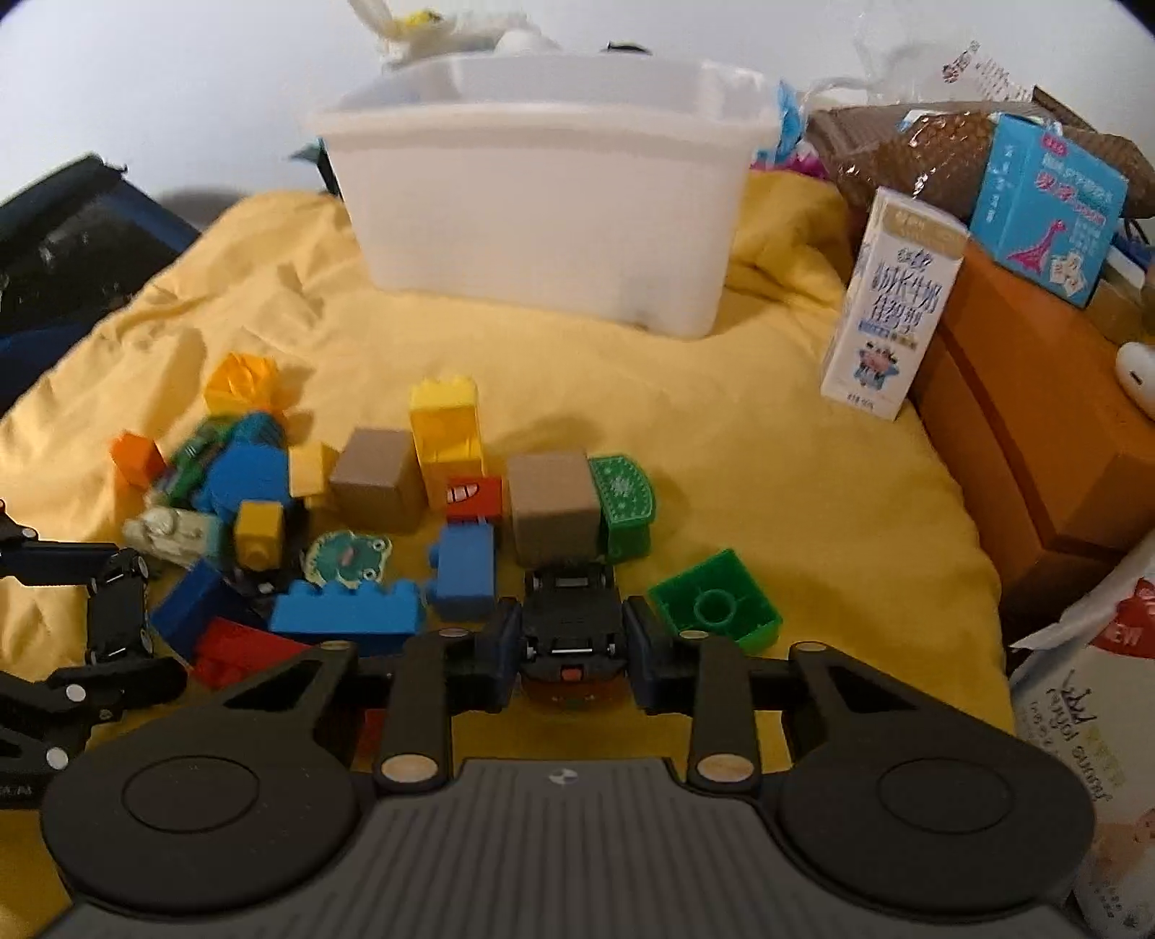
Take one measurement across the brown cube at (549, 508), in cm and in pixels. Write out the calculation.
Physical span ≈ 2.9 cm
Endpoints: (510, 513), (598, 502)
Apparent span = √((598 - 510)² + (513 - 502)²) = 89 px
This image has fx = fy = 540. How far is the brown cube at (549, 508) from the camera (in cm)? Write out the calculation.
Distance from the camera = focal length · physical span / apparent span = 540 · 2.9 / 89 = 17.6 cm
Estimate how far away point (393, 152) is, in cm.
24.3
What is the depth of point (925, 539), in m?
0.186
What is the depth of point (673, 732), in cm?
14.6
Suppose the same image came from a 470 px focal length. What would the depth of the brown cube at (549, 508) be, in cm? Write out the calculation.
Distance from the camera = focal length · physical span / apparent span = 470 · 2.9 / 89 = 15.3 cm
